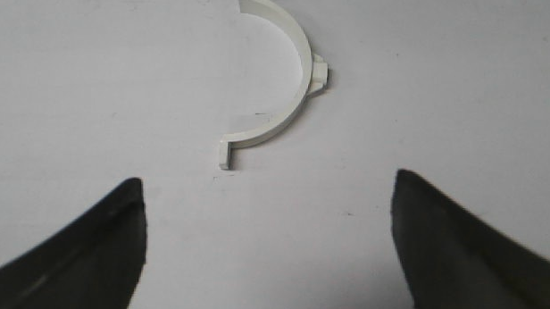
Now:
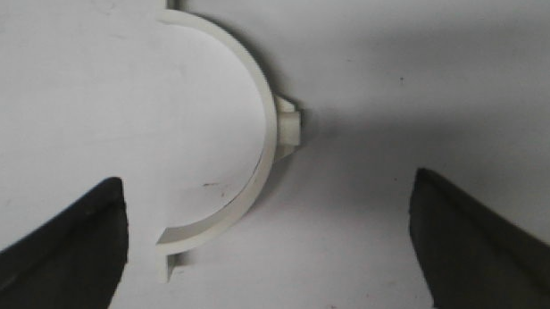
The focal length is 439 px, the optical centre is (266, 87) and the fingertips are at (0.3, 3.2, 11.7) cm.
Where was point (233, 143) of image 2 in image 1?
[278, 87]
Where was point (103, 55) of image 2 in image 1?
[196, 28]
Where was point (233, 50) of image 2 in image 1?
[284, 28]
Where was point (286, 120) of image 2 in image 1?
[319, 64]
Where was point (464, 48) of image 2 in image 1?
[440, 39]
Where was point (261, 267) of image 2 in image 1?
[292, 177]
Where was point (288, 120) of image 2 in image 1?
[320, 65]
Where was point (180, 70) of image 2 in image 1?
[246, 39]
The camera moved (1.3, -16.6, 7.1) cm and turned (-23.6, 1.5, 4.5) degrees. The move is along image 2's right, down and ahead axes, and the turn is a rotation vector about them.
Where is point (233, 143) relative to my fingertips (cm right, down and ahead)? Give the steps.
In image 1: (278, 87)
Lens distortion: small
Without the rotation = (278, 87) rotated by (23.6, -1.5, -4.5) degrees = (259, -105)
Disparity in y = -105 - 143 = -248 px
Pixels from centre = -105 - 87 = -192 px
Depth = (focal length · move down - pixels from centre · move ahead) / disparity = (439 · (-16.6) - (-192) · 7.1) / (-248) = (-7287.4 - (-1363.2)) / (-248) = -5924.2 / (-248) = 23.9 cm
Right of the camera = (x - centre x) · depth / focal length = (233 - 266) · 23.9 / 439 = -1.8 cm
Down from the camera = (y - centre y) · depth / focal length = (143 - 87) · 23.9 / 439 = 3.0 cm
Offset = (right, down, depth) - fingertips = (-1.8, 3.0, 23.9) - (0.3, 3.2, 11.7) = (-2.1, -0.2, 12.2) cm
Is that point where the fingertips would close? no
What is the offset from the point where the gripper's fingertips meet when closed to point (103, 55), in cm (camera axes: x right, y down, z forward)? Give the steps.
In image 1: (196, 28)
Lens distortion: small
Without the rotation = (196, 28) rotated by (23.6, -1.5, -4.5) degrees = (159, -172)
Disparity in y = -172 - 55 = -227 px
Pixels from centre = -172 - 87 = -259 px
Depth = (focal length · move down - pixels from centre · move ahead) / disparity = (439 · (-16.6) - (-259) · 7.1) / (-227) = (-7287.4 - (-1838.9)) / (-227) = -5448.5 / (-227) = 24.0 cm
Right of the camera = (x - centre x) · depth / focal length = (103 - 266) · 24.0 / 439 = -8.9 cm
Down from the camera = (y - centre y) · depth / focal length = (55 - 87) · 24.0 / 439 = -1.7 cm
Offset = (right, down, depth) - fingertips = (-8.9, -1.7, 24.0) - (0.3, 3.2, 11.7) = (-9.2, -4.9, 12.3) cm
Is that point where the fingertips would close? no
